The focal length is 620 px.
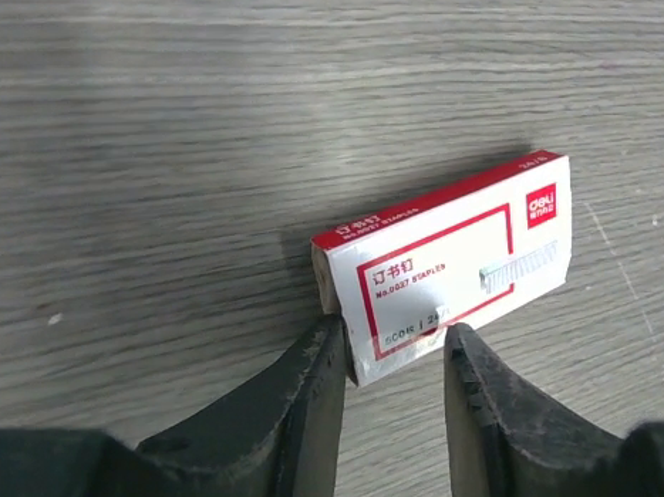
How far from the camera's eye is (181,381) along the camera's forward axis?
0.139m

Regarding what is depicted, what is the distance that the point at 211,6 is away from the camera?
11.7 centimetres

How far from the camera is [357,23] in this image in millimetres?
129

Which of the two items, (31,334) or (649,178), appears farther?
(649,178)

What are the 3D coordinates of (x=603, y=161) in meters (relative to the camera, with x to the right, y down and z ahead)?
(0.080, -0.026, 0.173)

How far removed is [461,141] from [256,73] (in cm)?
5.4

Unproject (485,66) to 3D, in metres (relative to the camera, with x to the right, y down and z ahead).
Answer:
(0.037, -0.044, 0.146)

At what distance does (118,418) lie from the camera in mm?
136

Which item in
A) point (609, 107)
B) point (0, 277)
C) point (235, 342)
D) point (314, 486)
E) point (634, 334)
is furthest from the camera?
point (634, 334)

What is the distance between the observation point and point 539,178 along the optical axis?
0.147 m

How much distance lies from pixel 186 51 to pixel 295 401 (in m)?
0.068

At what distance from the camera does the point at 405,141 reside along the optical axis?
0.471 feet

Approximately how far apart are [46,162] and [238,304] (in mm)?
48

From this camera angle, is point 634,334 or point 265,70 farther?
point 634,334

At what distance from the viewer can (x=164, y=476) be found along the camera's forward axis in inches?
1.75

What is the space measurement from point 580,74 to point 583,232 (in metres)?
0.048

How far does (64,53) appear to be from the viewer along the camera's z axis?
0.110 m

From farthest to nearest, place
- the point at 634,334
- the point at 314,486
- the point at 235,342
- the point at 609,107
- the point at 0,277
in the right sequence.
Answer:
the point at 634,334, the point at 609,107, the point at 235,342, the point at 0,277, the point at 314,486

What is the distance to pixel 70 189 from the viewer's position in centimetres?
11.8

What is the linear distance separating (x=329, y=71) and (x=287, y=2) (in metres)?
0.016

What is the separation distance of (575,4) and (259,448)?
136 millimetres

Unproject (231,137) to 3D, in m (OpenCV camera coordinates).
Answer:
(-0.020, -0.022, 0.126)

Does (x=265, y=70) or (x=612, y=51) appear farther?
(x=612, y=51)
